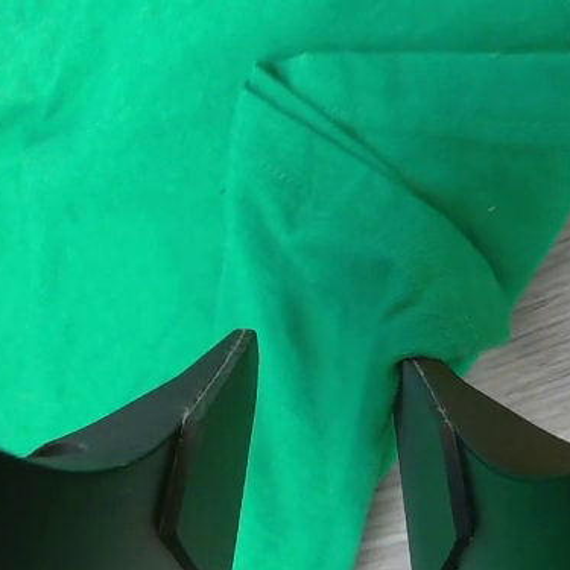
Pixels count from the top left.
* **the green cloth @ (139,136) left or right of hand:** left
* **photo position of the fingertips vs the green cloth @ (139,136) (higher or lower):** lower
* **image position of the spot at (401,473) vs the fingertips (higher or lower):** lower
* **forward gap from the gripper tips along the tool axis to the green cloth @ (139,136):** 84 mm
